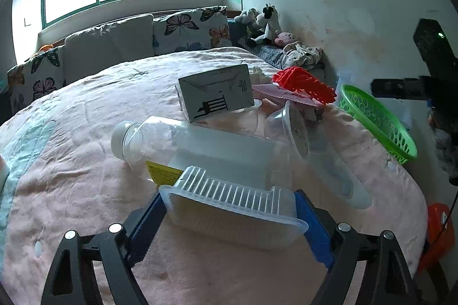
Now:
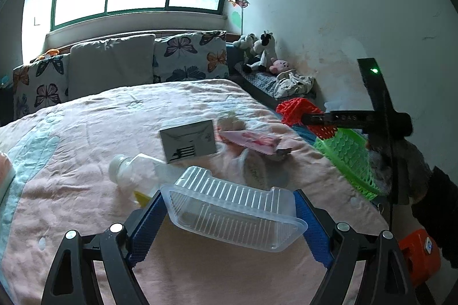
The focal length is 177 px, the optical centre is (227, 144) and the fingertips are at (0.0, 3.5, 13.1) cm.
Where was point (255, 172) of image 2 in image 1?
[297, 131]
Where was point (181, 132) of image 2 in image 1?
[207, 80]
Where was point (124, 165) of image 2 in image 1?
[132, 132]
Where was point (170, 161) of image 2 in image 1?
[194, 119]
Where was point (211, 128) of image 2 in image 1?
[245, 74]
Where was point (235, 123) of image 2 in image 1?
[262, 80]
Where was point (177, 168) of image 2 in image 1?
[203, 128]
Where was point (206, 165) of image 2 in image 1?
[234, 128]
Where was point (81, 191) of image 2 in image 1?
[79, 176]
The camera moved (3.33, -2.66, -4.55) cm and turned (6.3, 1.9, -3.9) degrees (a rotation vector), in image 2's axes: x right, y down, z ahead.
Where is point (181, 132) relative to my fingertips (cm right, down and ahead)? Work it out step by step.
In image 1: (207, 80)
Lens distortion: too large to triangulate
Depth by eye ~ 19.4 cm
Right of the camera ~ -5.2 cm
Down from the camera ~ -1.3 cm
Offset = (right, down, depth) - fingertips = (-5.2, -1.3, 19.4) - (0.0, 3.5, 13.1) = (-5.2, -4.8, 6.3) cm
Between the fingers? no
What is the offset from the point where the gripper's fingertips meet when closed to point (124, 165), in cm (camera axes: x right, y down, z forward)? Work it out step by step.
In image 1: (132, 132)
Lens distortion: too large to triangulate
Depth by eye ~ 18.9 cm
Right of the camera ~ -12.6 cm
Down from the camera ~ 2.5 cm
Offset = (right, down, depth) - fingertips = (-12.6, 2.5, 18.9) - (0.0, 3.5, 13.1) = (-12.6, -1.0, 5.8) cm
Between the fingers? no
